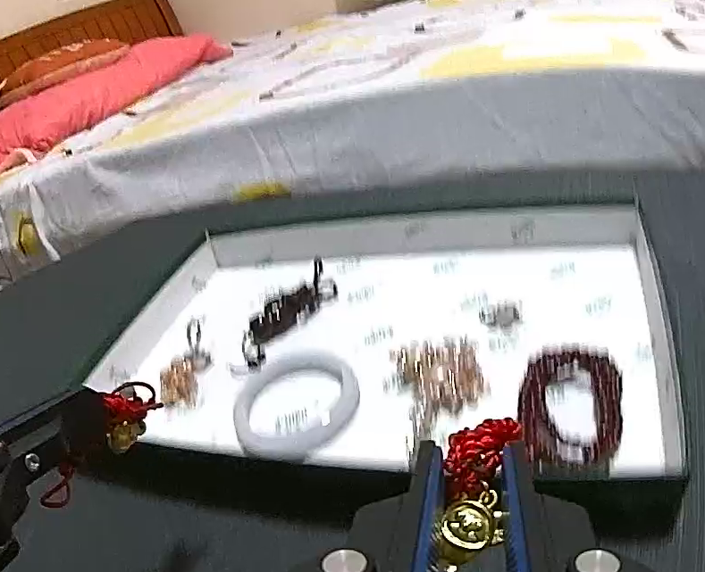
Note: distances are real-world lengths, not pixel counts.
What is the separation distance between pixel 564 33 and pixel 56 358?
73.5 centimetres

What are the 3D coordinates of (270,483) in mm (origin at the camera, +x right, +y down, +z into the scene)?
(-38, 83, 223)

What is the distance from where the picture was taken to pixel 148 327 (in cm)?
37.2

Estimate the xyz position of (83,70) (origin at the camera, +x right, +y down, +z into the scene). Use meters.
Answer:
(-0.792, -0.606, 1.350)

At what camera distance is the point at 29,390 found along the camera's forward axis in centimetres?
39.1

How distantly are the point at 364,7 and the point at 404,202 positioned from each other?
160.2 centimetres

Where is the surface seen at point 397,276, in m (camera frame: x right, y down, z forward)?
(0.029, -0.007, 0.363)

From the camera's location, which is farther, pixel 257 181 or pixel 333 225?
pixel 257 181

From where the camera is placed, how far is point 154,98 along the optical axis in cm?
122.0

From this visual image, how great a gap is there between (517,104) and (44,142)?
108.7 centimetres

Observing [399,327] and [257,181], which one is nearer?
[399,327]

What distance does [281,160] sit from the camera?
0.636 metres

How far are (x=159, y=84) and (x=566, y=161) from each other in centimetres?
129.2

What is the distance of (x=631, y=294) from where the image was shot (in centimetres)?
28.1

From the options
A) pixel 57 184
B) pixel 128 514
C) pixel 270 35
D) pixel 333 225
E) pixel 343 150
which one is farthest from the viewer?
pixel 270 35

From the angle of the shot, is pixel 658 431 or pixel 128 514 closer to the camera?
pixel 658 431

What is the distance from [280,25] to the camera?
6.632ft

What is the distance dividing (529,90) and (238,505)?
452mm

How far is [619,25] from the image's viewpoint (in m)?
0.714

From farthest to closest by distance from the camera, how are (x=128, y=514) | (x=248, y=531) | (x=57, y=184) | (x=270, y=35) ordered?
(x=270, y=35)
(x=57, y=184)
(x=128, y=514)
(x=248, y=531)

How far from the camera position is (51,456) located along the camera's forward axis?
0.469 ft

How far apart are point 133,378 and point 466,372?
8.82 inches

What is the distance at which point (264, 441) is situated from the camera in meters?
0.264
